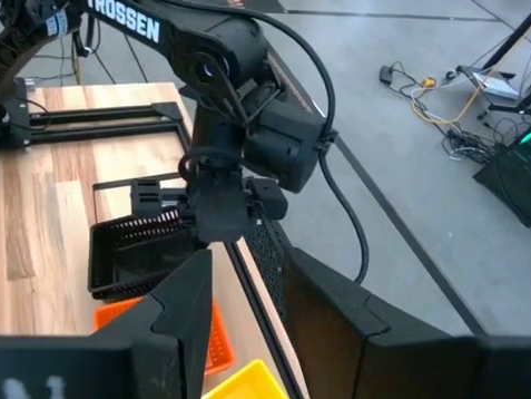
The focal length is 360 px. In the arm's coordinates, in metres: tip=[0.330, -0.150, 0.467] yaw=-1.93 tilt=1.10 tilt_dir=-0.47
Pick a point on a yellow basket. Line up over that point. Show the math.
Yellow basket: at (249, 385)
Spot straight below the gripper: below the image
Offset right in the image ≈ 0.114 m
Offset up in the image ≈ 0.069 m
Image right, in the arm's axes = (cos(yaw), sin(yaw)) = (cos(-1.93), sin(-1.93)) = (-0.352, -0.936)
Image up, in the arm's axes = (-sin(yaw), cos(yaw)) = (0.936, -0.352)
Move = offset right × image right + offset up × image up = 0.114 × (-0.352, -0.936) + 0.069 × (0.936, -0.352) = (0.024, -0.131) m
Target = tip + move = (0.330, -0.150) + (0.024, -0.131) = (0.354, -0.281) m
Length of the move = √(0.024² + (-0.131)²) = 0.133 m
Lined up before the move (within 0.02 m)? 0.133 ≥ 0.02, so no
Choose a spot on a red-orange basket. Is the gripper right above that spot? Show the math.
Red-orange basket: at (220, 354)
Spot straight below the gripper: below the image
Offset right in the image ≈ 0.075 m
Offset up in the image ≈ 0.102 m
Image right, in the arm's axes = (cos(yaw), sin(yaw)) = (cos(-1.93), sin(-1.93)) = (-0.352, -0.936)
Image up, in the arm's axes = (-sin(yaw), cos(yaw)) = (0.936, -0.352)
Move = offset right × image right + offset up × image up = 0.075 × (-0.352, -0.936) + 0.102 × (0.936, -0.352) = (0.069, -0.106) m
Target = tip + move = (0.330, -0.150) + (0.069, -0.106) = (0.399, -0.256) m
Length of the move = √(0.069² + (-0.106)²) = 0.126 m
Lined up (within 0.02 m)? 0.126 ≥ 0.02, so no
